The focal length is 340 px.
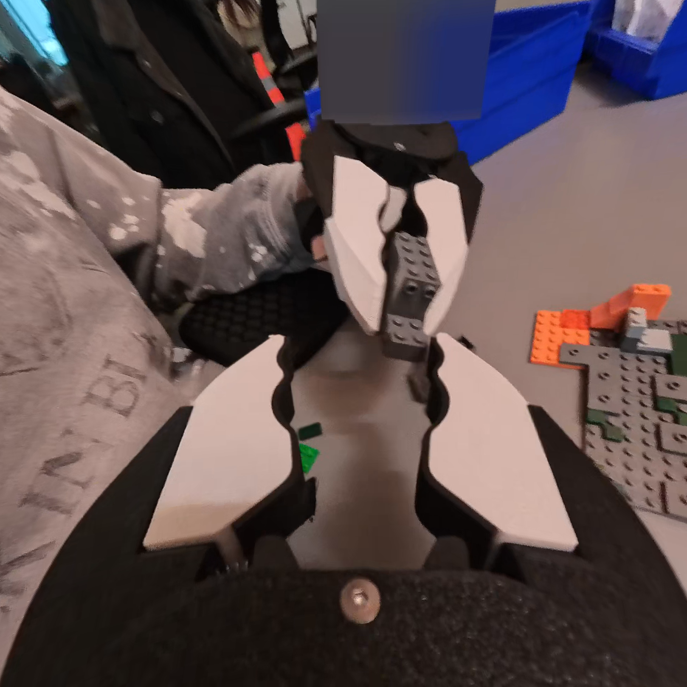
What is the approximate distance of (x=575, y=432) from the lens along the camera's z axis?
0.186 metres

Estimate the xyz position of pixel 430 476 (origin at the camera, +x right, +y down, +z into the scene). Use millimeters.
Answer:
(19, 28, 70)

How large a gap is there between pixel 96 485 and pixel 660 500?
11.83 inches

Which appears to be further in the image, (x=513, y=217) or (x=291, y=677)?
(x=513, y=217)

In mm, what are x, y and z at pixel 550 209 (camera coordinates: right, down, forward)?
(203, -129, 328)

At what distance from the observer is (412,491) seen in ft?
0.632

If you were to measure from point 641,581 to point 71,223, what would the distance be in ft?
1.153

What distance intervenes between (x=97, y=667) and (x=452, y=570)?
0.166 ft

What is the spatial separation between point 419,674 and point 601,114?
0.594 metres

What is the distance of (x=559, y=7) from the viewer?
401 mm

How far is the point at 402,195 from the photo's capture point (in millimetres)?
202

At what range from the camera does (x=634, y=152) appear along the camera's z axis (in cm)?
35.0

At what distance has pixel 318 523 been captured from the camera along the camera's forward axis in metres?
0.197

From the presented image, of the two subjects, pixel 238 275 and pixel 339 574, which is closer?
pixel 339 574

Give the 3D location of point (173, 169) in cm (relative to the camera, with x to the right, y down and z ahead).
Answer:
(-40.4, -41.5, 86.8)

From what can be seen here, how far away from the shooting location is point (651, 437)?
0.558 ft

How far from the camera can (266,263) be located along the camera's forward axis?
0.328 metres

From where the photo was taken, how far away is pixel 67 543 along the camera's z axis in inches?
2.43

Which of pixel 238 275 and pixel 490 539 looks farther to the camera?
pixel 238 275

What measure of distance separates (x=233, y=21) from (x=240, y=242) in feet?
12.884
